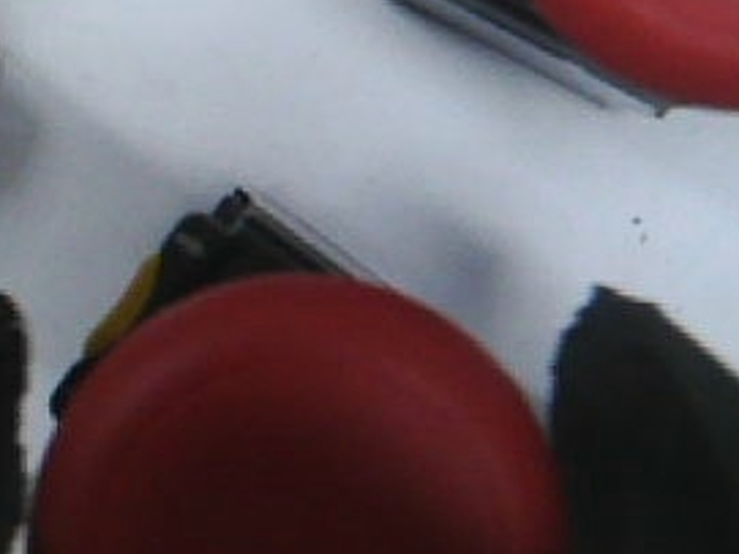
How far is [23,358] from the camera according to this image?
119 mm

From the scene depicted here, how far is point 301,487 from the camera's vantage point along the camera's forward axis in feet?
0.31

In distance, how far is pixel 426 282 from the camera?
0.17 metres

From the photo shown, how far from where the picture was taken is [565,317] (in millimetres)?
172

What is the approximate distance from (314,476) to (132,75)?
8.3cm

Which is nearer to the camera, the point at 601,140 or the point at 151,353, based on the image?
the point at 151,353

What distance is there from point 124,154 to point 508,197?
1.91 inches

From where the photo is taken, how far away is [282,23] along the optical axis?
16.4 cm

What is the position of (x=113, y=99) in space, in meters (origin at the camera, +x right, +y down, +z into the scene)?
(-0.032, -0.022, 0.164)

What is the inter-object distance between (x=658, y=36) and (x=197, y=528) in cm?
4.7

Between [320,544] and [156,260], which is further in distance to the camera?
[156,260]

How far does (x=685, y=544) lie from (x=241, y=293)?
3.4 centimetres

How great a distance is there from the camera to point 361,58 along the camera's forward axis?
0.17 meters

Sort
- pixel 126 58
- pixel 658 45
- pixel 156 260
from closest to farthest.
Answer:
1. pixel 658 45
2. pixel 156 260
3. pixel 126 58

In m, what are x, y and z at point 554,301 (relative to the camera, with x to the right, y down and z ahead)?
(0.023, 0.003, 0.171)

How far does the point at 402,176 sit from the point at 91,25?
0.04m

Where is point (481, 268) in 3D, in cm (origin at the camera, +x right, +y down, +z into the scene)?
(1.4, -0.1, 17.0)

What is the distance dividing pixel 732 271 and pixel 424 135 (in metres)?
0.04

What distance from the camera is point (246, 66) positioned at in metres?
0.17

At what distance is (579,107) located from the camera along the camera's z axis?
16.8cm

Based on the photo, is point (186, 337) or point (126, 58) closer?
point (186, 337)

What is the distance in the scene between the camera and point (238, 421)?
0.09 m

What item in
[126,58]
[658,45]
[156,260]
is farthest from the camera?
[126,58]
